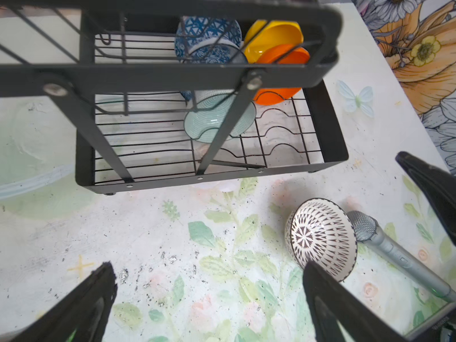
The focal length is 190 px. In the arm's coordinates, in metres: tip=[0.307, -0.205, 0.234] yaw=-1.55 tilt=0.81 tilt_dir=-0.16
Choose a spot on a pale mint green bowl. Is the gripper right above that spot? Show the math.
Pale mint green bowl: pixel (202, 122)
Going straight down, the gripper lands at: (182, 248)
Error right in the image ≈ 0.027 m
Error up in the image ≈ 0.190 m
Image right, in the arm's axes = (cos(yaw), sin(yaw)) = (cos(-1.55), sin(-1.55)) = (0.021, -1.000)
Image up, in the arm's axes = (-sin(yaw), cos(yaw)) = (1.000, 0.021)
Move = error right × image right + error up × image up = 0.027 × (0.021, -1.000) + 0.190 × (1.000, 0.021) = (0.191, -0.023) m
New position = tip + move = (0.307, -0.205) + (0.191, -0.023) = (0.498, -0.228) m
Length of the move = √(0.191² + (-0.023)²) = 0.192 m
Lined up (within 0.02 m)? 0.192 ≥ 0.02, so no
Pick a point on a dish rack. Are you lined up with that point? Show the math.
Dish rack: pixel (117, 86)
Going straight down, the gripper lands at: (182, 248)
Error right in the image ≈ -0.047 m
Error up in the image ≈ 0.082 m
Image right, in the arm's axes = (cos(yaw), sin(yaw)) = (cos(-1.55), sin(-1.55)) = (0.021, -1.000)
Image up, in the arm's axes = (-sin(yaw), cos(yaw)) = (1.000, 0.021)
Move = error right × image right + error up × image up = -0.047 × (0.021, -1.000) + 0.082 × (1.000, 0.021) = (0.081, 0.049) m
New position = tip + move = (0.307, -0.205) + (0.081, 0.049) = (0.388, -0.156) m
Length of the move = √(0.081² + 0.049²) = 0.095 m
Lined up (within 0.02 m)? 0.095 ≥ 0.02, so no
